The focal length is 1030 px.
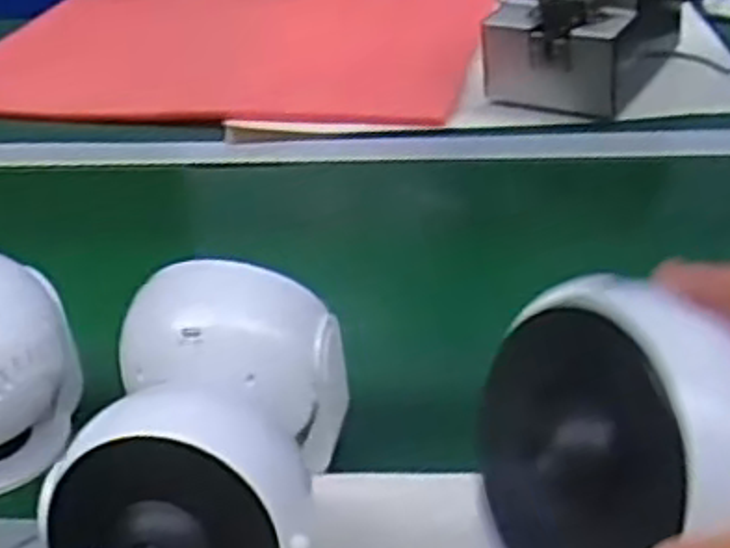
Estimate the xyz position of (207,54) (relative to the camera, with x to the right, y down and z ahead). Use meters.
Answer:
(-0.173, -0.241, 1.130)

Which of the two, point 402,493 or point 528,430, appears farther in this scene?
point 402,493

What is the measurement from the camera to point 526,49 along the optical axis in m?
0.910

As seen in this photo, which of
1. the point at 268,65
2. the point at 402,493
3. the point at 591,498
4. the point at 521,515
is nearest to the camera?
the point at 591,498

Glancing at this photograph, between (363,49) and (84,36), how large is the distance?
1.116 ft

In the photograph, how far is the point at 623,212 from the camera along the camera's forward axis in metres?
1.160

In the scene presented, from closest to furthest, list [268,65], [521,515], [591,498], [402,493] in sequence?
[591,498], [521,515], [402,493], [268,65]

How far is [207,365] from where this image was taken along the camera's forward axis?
498 millimetres

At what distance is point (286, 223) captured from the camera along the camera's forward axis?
4.926 feet

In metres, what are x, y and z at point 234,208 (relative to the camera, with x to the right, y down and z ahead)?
(-0.191, -0.097, 1.527)

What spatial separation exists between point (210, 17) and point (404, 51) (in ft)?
0.863

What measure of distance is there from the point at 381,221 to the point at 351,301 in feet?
0.466

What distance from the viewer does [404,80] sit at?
1.017 metres

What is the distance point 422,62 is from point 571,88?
0.190m

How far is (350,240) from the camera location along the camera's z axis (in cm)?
145.3

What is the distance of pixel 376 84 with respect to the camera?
1029 mm

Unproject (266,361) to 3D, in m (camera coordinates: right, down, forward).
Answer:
(-0.048, 0.042, 0.506)

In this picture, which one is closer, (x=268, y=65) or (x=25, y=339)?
(x=25, y=339)

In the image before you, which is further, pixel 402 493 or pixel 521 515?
pixel 402 493

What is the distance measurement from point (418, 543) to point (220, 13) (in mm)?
835

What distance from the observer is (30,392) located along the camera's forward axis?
0.557 metres

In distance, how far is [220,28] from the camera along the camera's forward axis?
45.68 inches

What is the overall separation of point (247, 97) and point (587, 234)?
42.6cm
